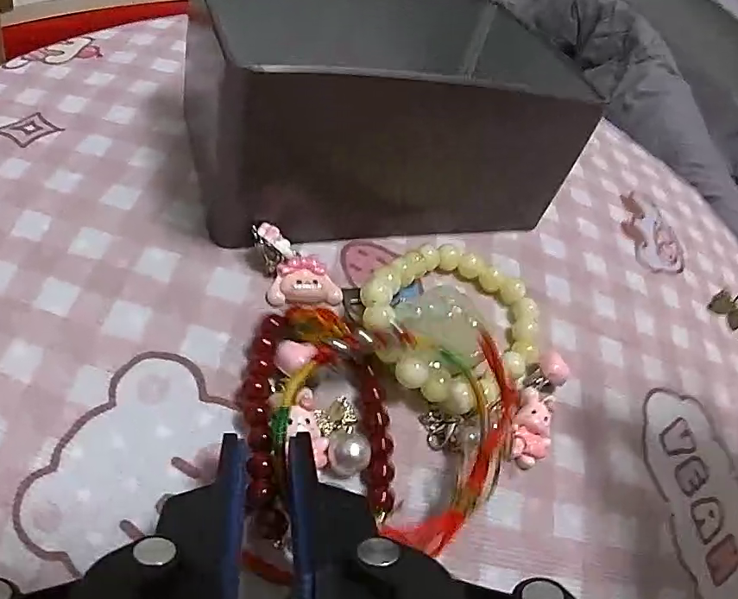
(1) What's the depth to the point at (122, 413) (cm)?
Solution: Roughly 13 centimetres from the viewpoint.
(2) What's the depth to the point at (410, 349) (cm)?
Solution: Roughly 15 centimetres from the viewpoint.
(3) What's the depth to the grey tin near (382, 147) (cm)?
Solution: Roughly 16 centimetres from the viewpoint.
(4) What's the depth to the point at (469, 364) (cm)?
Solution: Roughly 16 centimetres from the viewpoint.
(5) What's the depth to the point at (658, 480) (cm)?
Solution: Roughly 17 centimetres from the viewpoint.
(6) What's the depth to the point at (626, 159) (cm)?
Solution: Roughly 31 centimetres from the viewpoint.
